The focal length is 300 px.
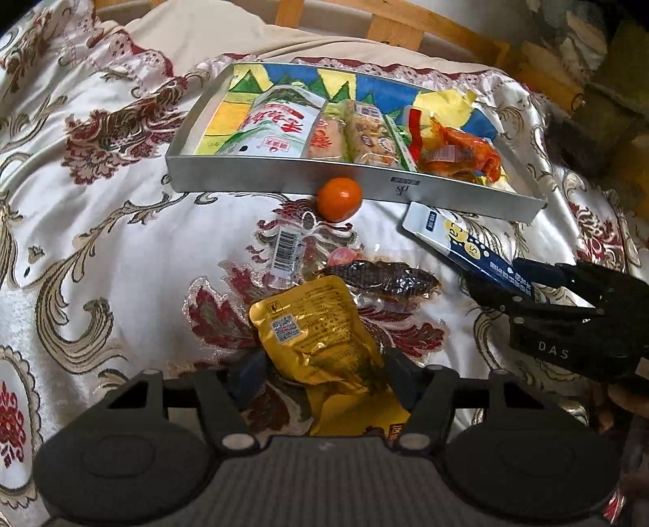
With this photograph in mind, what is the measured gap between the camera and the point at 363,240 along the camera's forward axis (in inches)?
8.22

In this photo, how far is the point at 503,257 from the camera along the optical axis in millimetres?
232

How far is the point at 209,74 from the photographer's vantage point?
306 millimetres

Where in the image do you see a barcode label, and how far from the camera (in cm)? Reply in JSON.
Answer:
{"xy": [286, 251], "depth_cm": 18.7}

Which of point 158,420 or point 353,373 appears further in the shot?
point 353,373

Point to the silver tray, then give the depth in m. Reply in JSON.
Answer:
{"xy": [284, 183], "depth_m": 0.212}

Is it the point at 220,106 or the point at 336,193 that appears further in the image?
the point at 220,106

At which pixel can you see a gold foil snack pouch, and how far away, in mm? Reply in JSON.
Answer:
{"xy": [316, 328], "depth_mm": 157}

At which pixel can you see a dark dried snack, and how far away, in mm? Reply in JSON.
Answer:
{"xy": [381, 280], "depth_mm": 197}

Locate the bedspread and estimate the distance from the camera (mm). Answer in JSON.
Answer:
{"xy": [122, 203], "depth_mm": 180}

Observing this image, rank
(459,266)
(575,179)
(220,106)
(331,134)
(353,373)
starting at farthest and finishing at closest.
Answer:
(575,179), (220,106), (331,134), (459,266), (353,373)

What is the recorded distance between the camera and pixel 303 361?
0.15 metres

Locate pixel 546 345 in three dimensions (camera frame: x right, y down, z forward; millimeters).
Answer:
(130, 37, 141)

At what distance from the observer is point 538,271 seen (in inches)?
8.10

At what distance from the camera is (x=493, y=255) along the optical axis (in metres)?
0.22

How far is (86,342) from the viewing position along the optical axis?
122 millimetres

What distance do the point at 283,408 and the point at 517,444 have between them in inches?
4.53

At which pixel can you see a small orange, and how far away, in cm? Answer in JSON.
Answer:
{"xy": [339, 199], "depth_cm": 20.1}

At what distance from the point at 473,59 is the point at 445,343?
0.71 m

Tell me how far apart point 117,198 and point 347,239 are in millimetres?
179

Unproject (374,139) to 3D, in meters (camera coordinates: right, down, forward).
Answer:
(0.040, -0.122, 0.235)

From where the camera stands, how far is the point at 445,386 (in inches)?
3.35

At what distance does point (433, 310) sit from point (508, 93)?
0.45m
